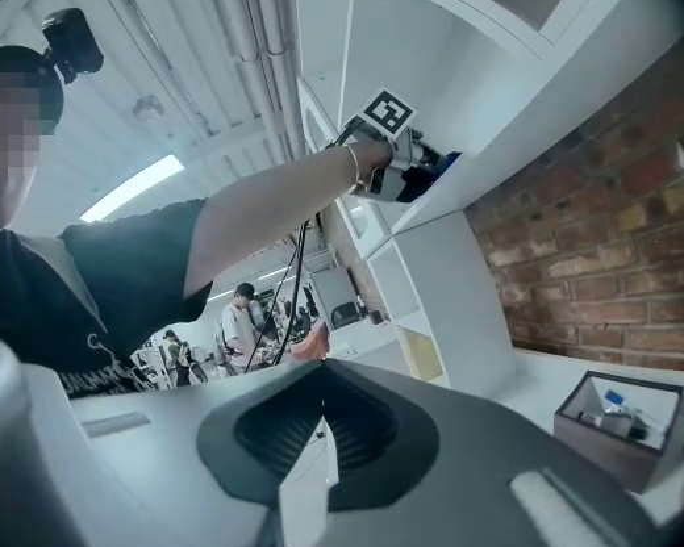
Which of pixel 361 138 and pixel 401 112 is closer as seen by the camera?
pixel 401 112

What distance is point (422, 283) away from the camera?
0.452m

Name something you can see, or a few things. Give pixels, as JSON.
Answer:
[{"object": "cloth", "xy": [451, 159]}]

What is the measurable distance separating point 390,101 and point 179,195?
2.742 m

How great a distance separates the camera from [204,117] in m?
1.189

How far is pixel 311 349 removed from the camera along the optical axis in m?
2.586

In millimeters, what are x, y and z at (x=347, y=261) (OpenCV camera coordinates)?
(83, -172, 2735)

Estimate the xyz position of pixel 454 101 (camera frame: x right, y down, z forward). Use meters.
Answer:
(0.277, -0.404, 0.353)

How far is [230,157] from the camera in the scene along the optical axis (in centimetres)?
177.6

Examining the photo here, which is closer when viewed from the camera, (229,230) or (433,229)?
(229,230)

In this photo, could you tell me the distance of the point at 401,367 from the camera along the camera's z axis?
1303mm

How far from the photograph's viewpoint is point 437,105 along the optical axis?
40.2 cm

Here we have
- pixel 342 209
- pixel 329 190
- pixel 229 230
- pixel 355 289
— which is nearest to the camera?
pixel 229 230

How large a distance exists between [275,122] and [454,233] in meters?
1.587

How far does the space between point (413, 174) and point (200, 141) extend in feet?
6.885

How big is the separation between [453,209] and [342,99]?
14.80 inches

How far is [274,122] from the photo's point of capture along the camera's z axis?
1258mm

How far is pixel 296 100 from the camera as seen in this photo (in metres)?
1.145
